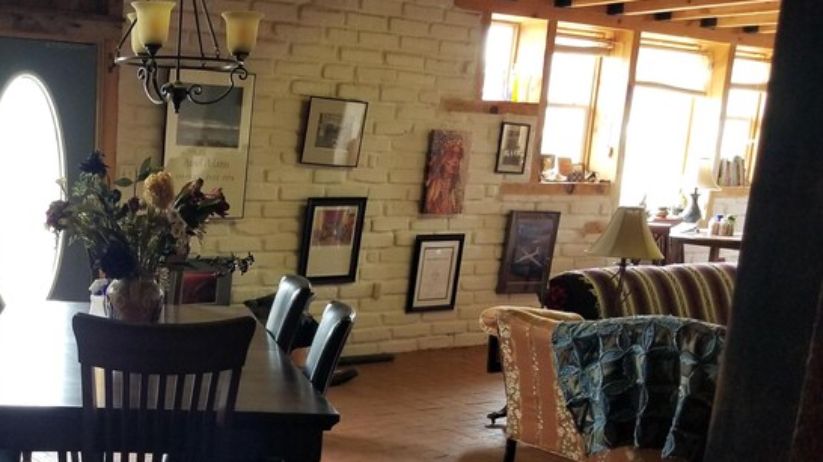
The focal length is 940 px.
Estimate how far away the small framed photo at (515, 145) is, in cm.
664.5
